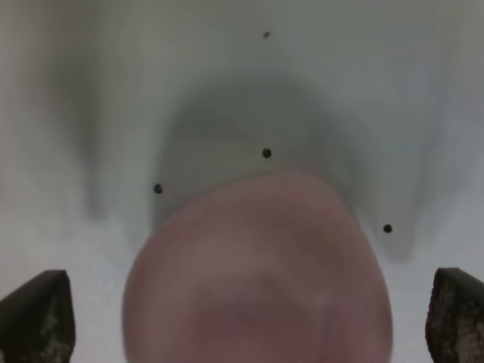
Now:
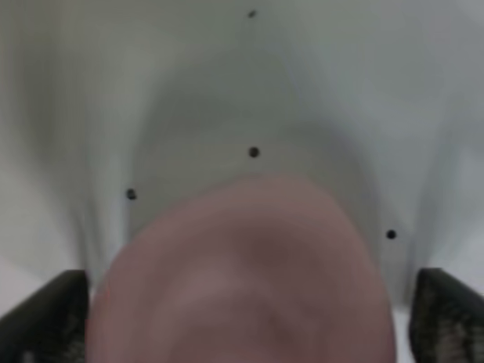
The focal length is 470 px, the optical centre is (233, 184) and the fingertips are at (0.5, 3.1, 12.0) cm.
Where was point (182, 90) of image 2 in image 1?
[204, 99]
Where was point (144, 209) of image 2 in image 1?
[169, 201]
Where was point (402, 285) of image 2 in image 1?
[396, 272]
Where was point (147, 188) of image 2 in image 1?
[172, 183]
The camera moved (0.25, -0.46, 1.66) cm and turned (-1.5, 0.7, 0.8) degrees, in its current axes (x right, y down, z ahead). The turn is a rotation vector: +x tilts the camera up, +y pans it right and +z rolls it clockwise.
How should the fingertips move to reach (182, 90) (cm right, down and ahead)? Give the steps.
Same point in image 1: (204, 99)
Lens distortion: small
Corrected for the turn = (204, 99) rotated by (1.5, -0.7, -0.8) degrees = (197, 87)
Shift in x = 197 − 182 = 15 px
Pixels from centre = 197 − 233 = -36 px
Depth = (focal length × move right − pixels from centre × move ahead) ÷ shift = (470 × 0.25 − (-36) × 1.66) ÷ 15 = (117.5 − (-59.76)) ÷ 15 = 177.26 ÷ 15 = 11.8 cm
Right of the camera = (x − centre x) × depth ÷ focal length = (182 − 233) × 11.8 ÷ 470 = -1.3 cm
Down from the camera = (y − centre y) × depth ÷ focal length = (90 − 184) × 11.8 ÷ 470 = -2.4 cm
From the fingertips = (right, down, depth) − fingertips = (-1.3, -2.4, 11.8) − (0.5, 3.1, 12.0) = (-1.8, -5.5, -0.2) cm
Between the fingers? no
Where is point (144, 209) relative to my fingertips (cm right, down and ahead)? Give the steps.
Same point in image 1: (169, 201)
Lens distortion: small
Corrected for the turn = (169, 201) rotated by (1.5, -0.7, -0.8) degrees = (163, 190)
Shift in x = 163 − 144 = 19 px
Pixels from centre = 163 − 233 = -70 px
Depth = (focal length × move right − pixels from centre × move ahead) ÷ shift = (470 × 0.25 − (-70) × 1.66) ÷ 19 = (117.5 − (-116.2)) ÷ 19 = 233.7 ÷ 19 = 12.3 cm
Right of the camera = (x − centre x) × depth ÷ focal length = (144 − 233) × 12.3 ÷ 470 = -2.3 cm
Down from the camera = (y − centre y) × depth ÷ focal length = (209 − 184) × 12.3 ÷ 470 = 0.7 cm
From the fingertips = (right, down, depth) − fingertips = (-2.3, 0.7, 12.3) − (0.5, 3.1, 12.0) = (-2.8, -2.4, 0.3) cm
Between the fingers? no
